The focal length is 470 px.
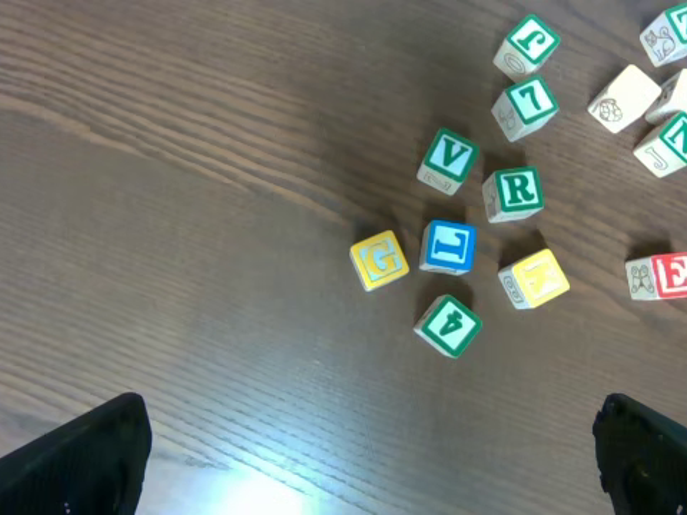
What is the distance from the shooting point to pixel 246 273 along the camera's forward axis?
12.90 inches

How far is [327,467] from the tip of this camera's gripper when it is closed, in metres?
0.238

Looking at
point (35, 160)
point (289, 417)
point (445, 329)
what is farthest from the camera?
point (35, 160)

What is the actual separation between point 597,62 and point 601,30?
0.091ft

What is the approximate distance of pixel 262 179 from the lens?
0.338m

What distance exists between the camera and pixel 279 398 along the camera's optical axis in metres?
0.315

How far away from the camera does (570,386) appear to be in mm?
315

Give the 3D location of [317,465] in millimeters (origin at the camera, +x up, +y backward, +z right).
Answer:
(-138, -308, -17)

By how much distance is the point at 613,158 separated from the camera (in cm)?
33.9

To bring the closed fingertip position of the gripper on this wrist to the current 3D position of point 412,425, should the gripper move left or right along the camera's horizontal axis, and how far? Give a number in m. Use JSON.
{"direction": "right", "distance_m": 0.043}

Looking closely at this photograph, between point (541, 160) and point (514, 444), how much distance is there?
204 mm

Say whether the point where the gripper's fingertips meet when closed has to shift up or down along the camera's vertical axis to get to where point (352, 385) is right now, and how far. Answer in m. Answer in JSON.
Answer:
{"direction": "down", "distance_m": 0.053}

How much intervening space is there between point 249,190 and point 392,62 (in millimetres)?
146

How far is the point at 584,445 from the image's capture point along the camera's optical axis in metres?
0.309

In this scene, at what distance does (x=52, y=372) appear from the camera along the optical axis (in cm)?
31.8

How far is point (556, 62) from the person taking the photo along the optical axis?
0.351 metres

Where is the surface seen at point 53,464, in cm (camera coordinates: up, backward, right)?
(-3.1, -7.0, -4.3)

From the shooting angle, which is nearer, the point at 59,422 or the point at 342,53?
the point at 59,422

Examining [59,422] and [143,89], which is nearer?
[59,422]

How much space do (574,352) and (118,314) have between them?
1.042 feet

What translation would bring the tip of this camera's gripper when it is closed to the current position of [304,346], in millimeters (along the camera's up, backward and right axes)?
(-27, -225, -31)

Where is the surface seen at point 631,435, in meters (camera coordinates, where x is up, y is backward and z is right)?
(-0.032, -0.080, 0.052)

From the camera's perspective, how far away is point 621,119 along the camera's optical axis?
32.5cm

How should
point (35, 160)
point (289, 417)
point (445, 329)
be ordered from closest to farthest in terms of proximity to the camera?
point (445, 329) < point (289, 417) < point (35, 160)

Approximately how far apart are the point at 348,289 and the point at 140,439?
0.770ft

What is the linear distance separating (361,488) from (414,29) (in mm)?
335
